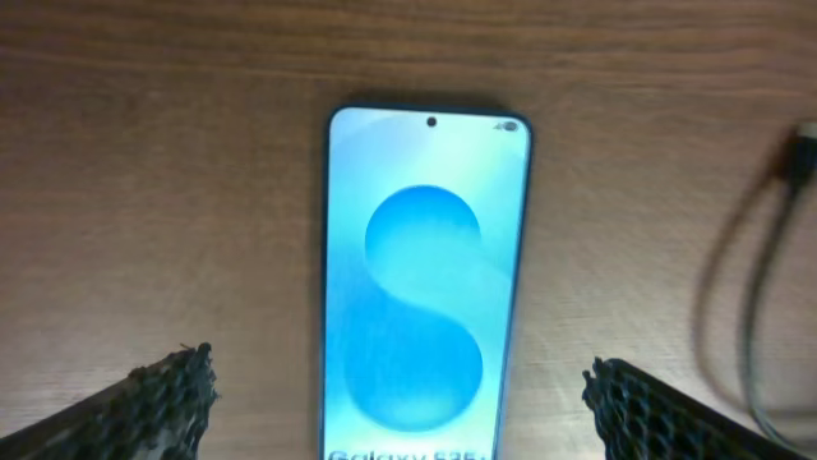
The phone @ 427,171 is located 8 centimeters from the end effector's fingertips.
